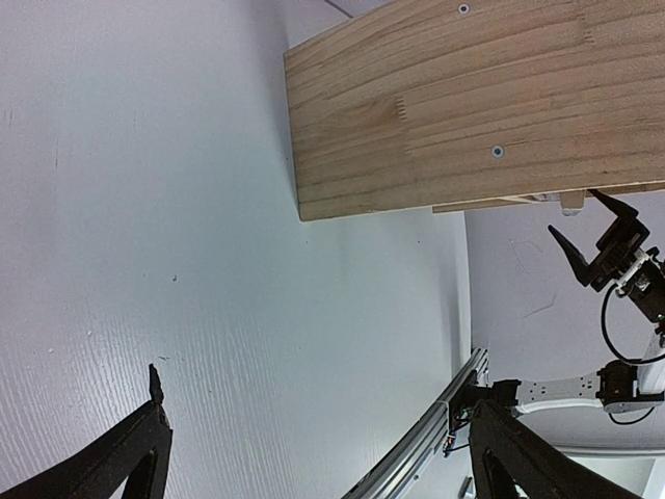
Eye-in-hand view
### How far away does the spot at x=209, y=263 sit from the point where this was shot?
It's 11.2 inches away.

### please estimate depth for the spot at x=81, y=391
Estimated at 7.4 inches.

### Between the spot at x=548, y=299 and the spot at x=322, y=299, what's the distance?
Roughly 27.4 inches in a straight line.

### Can you tell me which is farther away, the spot at x=322, y=299 or the spot at x=584, y=104?
The spot at x=322, y=299 is the more distant one.

### the spot at x=548, y=299 or the spot at x=251, y=207 nearer to camera
Going with the spot at x=251, y=207.

### Guess how far the spot at x=506, y=449 is from the lens.
That's 2.8 inches.

### What's the length of the vector from the spot at x=209, y=263 to the spot at x=81, y=391?
~5.7 inches

### Q: distance between the spot at x=251, y=207 and the spot at x=584, y=104?
11.6 inches or so.

